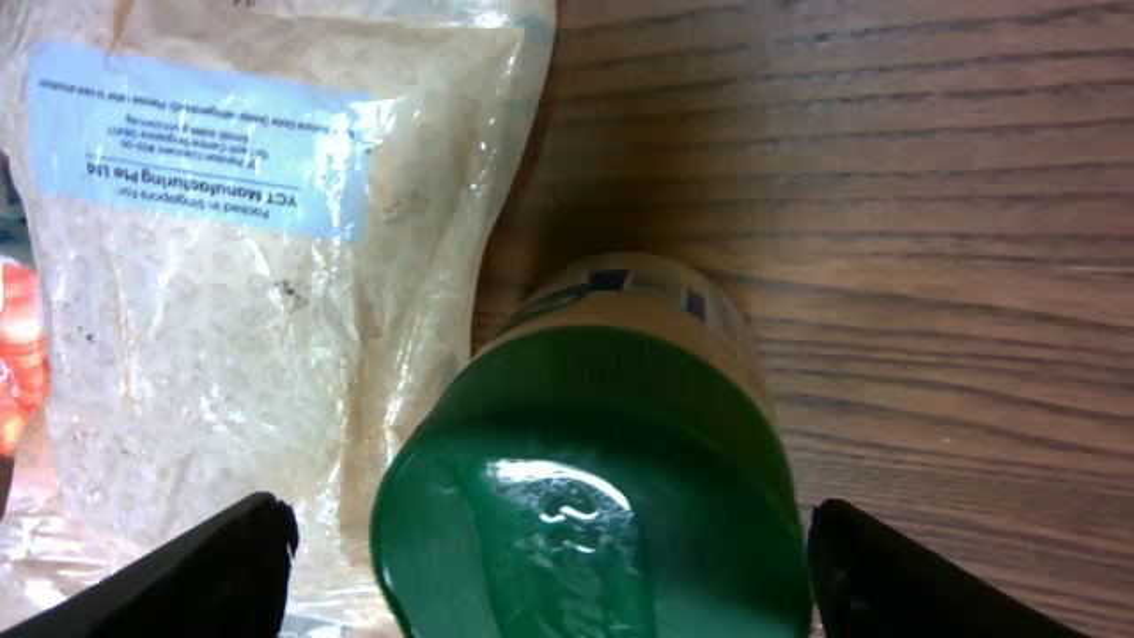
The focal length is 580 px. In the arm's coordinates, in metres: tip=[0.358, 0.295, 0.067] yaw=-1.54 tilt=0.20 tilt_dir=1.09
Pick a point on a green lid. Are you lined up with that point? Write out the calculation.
Green lid: pixel (589, 516)
Going straight down, the gripper lands at: (560, 527)
Gap right in the picture ≈ 0.006 m
Gap up in the picture ≈ 0.015 m
Picture right, in the arm's axes = (cos(yaw), sin(yaw)) = (cos(-1.54), sin(-1.54)) = (0.031, -1.000)
Picture up, in the arm's axes = (-sin(yaw), cos(yaw)) = (1.000, 0.031)
Move = gap right × picture right + gap up × picture up = 0.006 × (0.031, -1.000) + 0.015 × (1.000, 0.031) = (0.015, -0.006) m
Target = tip + move = (0.358, 0.295) + (0.015, -0.006) = (0.373, 0.289) m
Distance to move = √(0.015² + (-0.006)²) = 0.016 m
Lined up (within 0.02 m)? 0.016 < 0.02, so yes
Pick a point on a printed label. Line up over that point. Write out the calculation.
Printed label: pixel (167, 139)
Going straight down, the gripper lands at: (560, 527)
Gap right in the picture ≈ -0.094 m
Gap up in the picture ≈ 0.060 m
Picture right, in the arm's axes = (cos(yaw), sin(yaw)) = (cos(-1.54), sin(-1.54)) = (0.031, -1.000)
Picture up, in the arm's axes = (-sin(yaw), cos(yaw)) = (1.000, 0.031)
Move = gap right × picture right + gap up × picture up = -0.094 × (0.031, -1.000) + 0.060 × (1.000, 0.031) = (0.057, 0.096) m
Target = tip + move = (0.358, 0.295) + (0.057, 0.096) = (0.415, 0.391) m
Distance to move = √(0.057² + 0.096²) = 0.112 m
Lined up already (within 0.02 m)? 0.112 ≥ 0.02, so no
